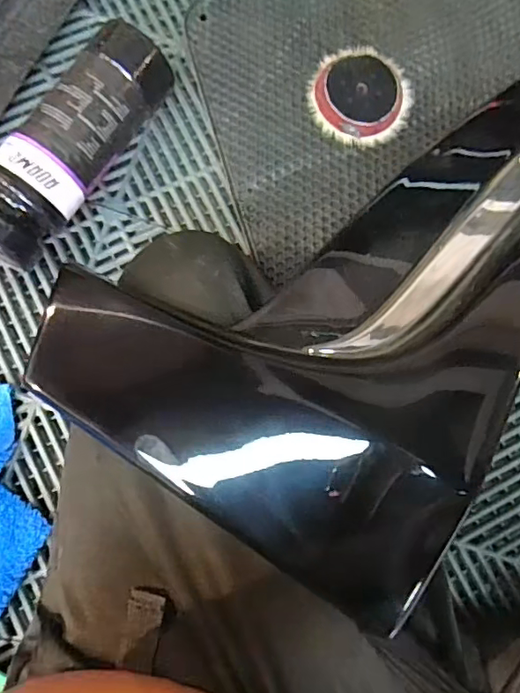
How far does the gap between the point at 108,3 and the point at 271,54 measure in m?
0.181

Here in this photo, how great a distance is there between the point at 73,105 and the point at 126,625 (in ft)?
1.355

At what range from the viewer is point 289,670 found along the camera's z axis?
1.167 feet

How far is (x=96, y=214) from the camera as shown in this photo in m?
0.542

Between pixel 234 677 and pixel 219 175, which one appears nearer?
pixel 234 677

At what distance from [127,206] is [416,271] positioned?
0.301 meters

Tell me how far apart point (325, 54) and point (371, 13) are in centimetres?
7.3

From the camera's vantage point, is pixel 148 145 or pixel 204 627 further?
pixel 148 145

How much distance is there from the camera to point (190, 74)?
0.574m

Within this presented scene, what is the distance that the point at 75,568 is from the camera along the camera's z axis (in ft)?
1.242

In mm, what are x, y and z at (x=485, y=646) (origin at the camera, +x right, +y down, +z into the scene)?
(206, 274, 505)

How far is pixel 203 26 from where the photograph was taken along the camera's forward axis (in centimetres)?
57.3

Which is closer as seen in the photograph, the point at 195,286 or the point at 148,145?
the point at 195,286

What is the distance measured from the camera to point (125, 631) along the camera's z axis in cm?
35.8

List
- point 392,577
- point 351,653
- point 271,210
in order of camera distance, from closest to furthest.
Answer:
1. point 392,577
2. point 351,653
3. point 271,210

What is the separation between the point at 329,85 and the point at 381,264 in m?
0.251

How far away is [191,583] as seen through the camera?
35.9cm

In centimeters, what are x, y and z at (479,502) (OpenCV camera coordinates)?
(21.2, 15.0, 53.2)

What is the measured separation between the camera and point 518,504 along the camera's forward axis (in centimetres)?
53.2

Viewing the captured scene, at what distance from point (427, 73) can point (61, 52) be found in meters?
0.383

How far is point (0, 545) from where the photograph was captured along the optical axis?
0.477 metres

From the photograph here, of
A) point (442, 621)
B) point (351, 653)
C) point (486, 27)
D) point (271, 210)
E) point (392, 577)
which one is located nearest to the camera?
point (392, 577)

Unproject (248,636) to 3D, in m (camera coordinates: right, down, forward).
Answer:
(-0.007, 0.185, 0.354)
